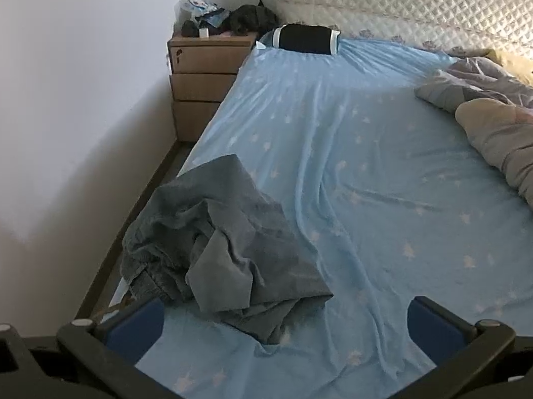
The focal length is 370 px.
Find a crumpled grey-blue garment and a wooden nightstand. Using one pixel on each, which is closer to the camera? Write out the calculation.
Crumpled grey-blue garment: at (221, 249), depth: about 51.1 cm
Wooden nightstand: at (206, 77), depth: about 154.3 cm
Depths: 51.1 < 154.3
Answer: crumpled grey-blue garment
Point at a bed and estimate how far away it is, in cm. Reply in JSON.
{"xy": [378, 178], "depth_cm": 84.2}
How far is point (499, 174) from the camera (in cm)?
87.8
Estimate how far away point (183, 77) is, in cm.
155.3
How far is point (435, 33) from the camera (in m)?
1.50
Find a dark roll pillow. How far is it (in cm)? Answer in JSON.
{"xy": [308, 39], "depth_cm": 142.1}
